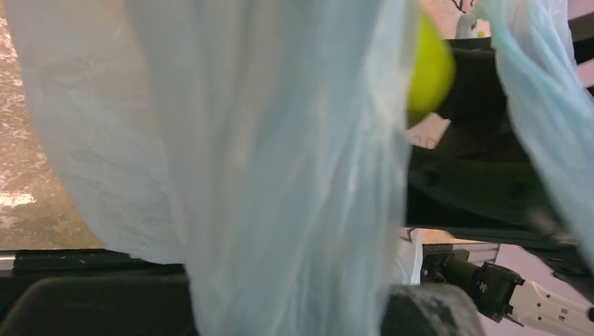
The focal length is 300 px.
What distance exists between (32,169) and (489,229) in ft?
0.89

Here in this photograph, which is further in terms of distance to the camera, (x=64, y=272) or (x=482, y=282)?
(x=482, y=282)

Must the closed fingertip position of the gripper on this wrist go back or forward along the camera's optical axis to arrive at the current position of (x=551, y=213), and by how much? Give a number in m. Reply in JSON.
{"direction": "back", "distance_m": 0.053}

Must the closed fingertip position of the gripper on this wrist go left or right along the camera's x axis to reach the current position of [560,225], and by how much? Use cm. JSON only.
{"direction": "right", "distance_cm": 9.0}

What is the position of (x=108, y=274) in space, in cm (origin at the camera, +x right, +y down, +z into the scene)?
(-15.4, 8.3, 23.8)

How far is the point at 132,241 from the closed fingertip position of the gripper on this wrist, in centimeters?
16.3

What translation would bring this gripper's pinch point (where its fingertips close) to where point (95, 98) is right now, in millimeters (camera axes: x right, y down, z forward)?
(-134, -74, 57)

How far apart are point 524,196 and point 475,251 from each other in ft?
2.32

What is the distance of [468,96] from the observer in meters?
0.14

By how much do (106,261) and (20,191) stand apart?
0.08 metres

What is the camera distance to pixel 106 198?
22.1cm

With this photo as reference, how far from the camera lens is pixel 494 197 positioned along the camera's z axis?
10.1 centimetres

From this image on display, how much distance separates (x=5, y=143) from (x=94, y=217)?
7.2 cm

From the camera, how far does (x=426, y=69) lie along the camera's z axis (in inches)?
4.87

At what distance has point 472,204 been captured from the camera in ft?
0.34

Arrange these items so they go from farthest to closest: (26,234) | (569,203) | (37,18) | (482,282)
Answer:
(482,282)
(26,234)
(37,18)
(569,203)

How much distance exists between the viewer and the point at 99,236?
235mm

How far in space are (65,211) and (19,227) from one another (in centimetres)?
2.7

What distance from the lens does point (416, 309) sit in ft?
0.10

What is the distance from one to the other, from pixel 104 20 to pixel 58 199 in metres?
0.13

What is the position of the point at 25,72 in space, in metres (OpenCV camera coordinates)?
(-0.177, -0.063, 0.191)

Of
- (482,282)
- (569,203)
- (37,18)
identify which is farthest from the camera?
(482,282)

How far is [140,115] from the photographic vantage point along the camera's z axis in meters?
0.21

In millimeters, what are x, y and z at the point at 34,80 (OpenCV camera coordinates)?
(-173, -59, 193)

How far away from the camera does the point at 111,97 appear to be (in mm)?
209

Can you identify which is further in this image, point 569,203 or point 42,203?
point 42,203

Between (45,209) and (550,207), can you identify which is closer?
(550,207)
